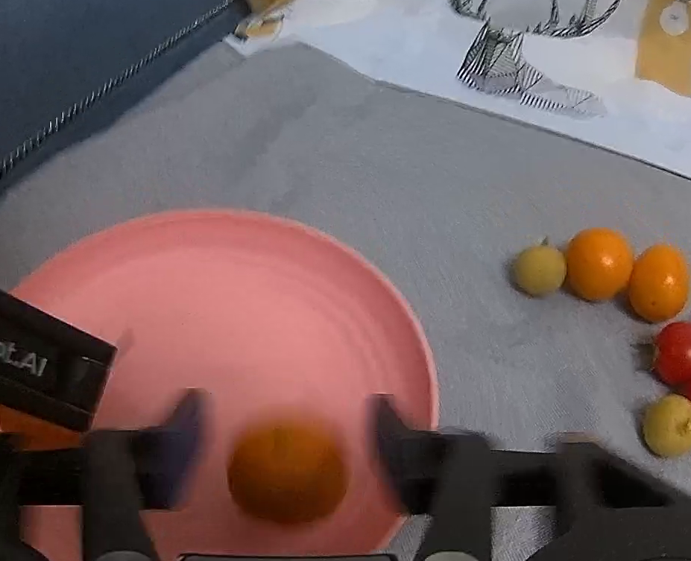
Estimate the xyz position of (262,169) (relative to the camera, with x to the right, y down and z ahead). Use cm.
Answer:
(-5.0, -6.7, 33.1)

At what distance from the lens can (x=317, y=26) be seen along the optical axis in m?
0.468

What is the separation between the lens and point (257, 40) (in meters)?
0.454

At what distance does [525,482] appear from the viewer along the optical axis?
0.087m

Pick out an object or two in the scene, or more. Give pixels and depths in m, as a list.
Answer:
- printed white cloth (592, 34): 0.442 m
- blue cushion (33, 19): 0.276 m
- pink plate (235, 287): 0.259 m

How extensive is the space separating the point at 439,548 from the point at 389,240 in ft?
0.796

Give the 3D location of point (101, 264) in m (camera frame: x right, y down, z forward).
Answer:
(-0.119, -0.008, 0.255)

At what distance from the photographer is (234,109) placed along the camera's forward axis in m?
0.366

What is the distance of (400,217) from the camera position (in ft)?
1.023

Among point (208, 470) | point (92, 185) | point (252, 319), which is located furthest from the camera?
point (92, 185)

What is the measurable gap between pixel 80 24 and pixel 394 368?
0.296 meters

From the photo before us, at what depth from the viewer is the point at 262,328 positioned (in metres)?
0.246

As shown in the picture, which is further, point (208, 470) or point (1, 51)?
point (1, 51)

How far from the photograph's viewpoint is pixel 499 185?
33.5cm

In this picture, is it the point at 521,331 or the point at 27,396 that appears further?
the point at 521,331

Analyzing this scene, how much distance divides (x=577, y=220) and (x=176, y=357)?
0.781 ft

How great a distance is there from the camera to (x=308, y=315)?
0.249 m

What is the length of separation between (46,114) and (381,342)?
0.835ft
